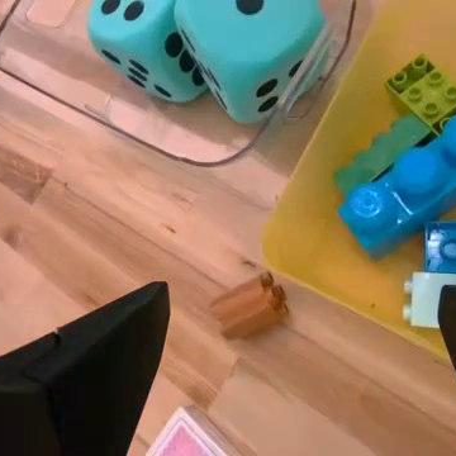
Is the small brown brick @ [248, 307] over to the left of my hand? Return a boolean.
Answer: True
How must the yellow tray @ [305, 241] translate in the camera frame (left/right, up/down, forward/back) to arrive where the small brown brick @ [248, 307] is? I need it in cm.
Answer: Left 3.7 cm / down 4.2 cm / back 0.8 cm
